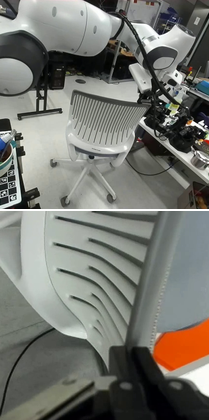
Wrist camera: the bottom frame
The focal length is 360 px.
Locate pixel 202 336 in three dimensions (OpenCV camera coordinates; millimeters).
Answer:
(419, 94, 1601)

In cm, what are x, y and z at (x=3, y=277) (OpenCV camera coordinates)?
(-32.1, -11.9, 112.6)

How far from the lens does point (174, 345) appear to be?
5.094 feet

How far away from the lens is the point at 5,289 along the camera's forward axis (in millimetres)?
1142

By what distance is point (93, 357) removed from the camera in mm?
1398

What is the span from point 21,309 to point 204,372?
67.0cm

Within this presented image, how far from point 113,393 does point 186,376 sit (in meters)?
0.639

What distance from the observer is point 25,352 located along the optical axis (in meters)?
1.259

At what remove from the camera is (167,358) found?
156.6 cm

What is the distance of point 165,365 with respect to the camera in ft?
5.158

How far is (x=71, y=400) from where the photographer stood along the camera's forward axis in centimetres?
11.7

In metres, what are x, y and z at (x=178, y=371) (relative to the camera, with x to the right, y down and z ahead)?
(0.149, 0.114, 0.743)

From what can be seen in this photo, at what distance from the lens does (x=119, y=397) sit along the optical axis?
11.7 cm

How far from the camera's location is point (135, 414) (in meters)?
0.103
